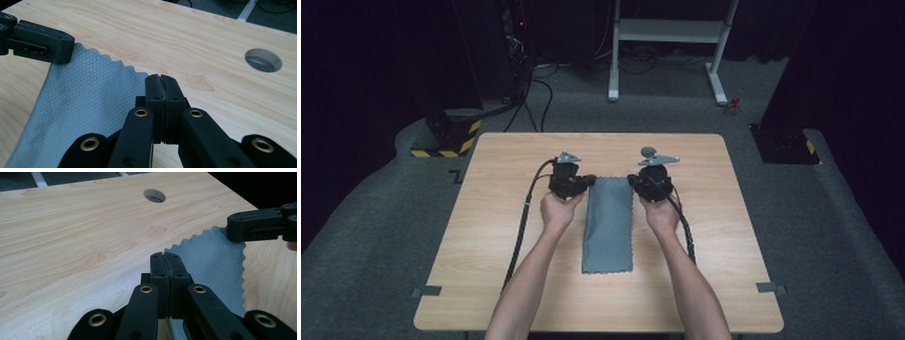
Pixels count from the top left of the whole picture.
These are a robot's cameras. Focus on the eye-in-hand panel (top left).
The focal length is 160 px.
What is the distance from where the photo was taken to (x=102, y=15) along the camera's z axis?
33.9cm

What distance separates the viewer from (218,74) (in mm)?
230

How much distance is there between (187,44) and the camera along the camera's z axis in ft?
0.88

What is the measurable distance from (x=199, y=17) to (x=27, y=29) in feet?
0.94

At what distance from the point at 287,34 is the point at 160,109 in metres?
0.31

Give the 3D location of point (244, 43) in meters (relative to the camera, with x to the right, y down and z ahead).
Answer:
(0.158, -0.067, 0.262)

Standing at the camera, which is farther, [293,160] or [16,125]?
[16,125]

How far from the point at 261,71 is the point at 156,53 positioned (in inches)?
6.12

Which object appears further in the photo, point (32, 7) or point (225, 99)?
point (32, 7)

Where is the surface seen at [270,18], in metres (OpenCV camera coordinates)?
(0.962, -0.518, 1.259)

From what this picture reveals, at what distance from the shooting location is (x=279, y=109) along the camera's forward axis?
0.636 feet

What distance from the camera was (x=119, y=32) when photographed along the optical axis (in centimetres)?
30.1

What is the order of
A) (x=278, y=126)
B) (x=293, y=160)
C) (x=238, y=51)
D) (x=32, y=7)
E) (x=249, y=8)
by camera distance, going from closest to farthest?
(x=293, y=160) → (x=278, y=126) → (x=238, y=51) → (x=32, y=7) → (x=249, y=8)

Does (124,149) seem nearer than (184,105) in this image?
Yes

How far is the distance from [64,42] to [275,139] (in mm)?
232

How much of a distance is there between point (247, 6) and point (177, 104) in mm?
1669

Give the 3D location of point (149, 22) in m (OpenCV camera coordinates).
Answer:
(0.002, -0.122, 0.312)

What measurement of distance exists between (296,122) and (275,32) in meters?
0.17

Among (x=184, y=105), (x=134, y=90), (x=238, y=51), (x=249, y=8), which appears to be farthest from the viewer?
(x=249, y=8)

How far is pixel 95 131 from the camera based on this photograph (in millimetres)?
148

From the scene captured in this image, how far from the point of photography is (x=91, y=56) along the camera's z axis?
0.456 feet

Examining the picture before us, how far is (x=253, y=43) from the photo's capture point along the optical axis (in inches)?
10.27

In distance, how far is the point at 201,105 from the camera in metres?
0.20
